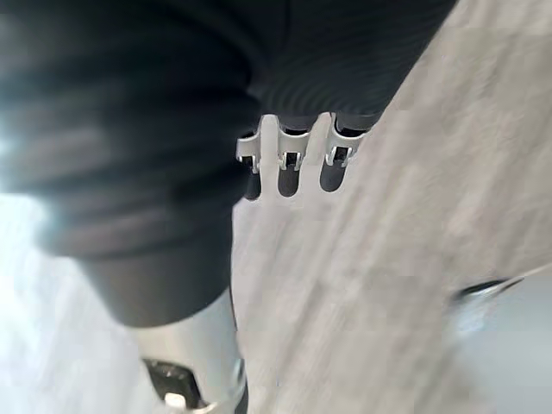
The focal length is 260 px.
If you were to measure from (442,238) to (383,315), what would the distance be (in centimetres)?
20.5

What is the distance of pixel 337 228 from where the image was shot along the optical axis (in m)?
0.624

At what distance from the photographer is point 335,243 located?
626 mm

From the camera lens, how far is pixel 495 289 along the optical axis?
47.8cm

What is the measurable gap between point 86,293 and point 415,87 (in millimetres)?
1442

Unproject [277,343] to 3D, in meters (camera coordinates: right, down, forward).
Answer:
(0.022, 0.337, 0.703)

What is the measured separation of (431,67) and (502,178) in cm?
26.1

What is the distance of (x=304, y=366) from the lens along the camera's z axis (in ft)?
2.187

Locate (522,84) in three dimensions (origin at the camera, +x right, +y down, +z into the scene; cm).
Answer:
(46.3, -24.7, 46.6)

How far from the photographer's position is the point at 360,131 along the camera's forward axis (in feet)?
0.428

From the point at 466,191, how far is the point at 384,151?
175 mm

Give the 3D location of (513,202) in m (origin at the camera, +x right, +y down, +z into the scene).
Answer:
(0.444, -0.030, 0.471)

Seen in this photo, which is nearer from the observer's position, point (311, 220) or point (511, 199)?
point (511, 199)

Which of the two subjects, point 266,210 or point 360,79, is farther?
point 266,210

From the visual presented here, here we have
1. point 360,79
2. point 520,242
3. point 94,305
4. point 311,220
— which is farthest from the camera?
point 94,305

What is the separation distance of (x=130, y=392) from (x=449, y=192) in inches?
49.98

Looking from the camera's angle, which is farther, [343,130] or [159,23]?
[343,130]

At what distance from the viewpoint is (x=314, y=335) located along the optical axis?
2.143 feet

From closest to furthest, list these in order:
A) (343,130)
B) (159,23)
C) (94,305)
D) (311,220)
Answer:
(159,23)
(343,130)
(311,220)
(94,305)

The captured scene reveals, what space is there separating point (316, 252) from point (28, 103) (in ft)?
2.108

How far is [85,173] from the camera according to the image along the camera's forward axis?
3.9 centimetres

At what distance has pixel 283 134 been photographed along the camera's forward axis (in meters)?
0.138

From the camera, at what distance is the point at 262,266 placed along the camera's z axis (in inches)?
28.51
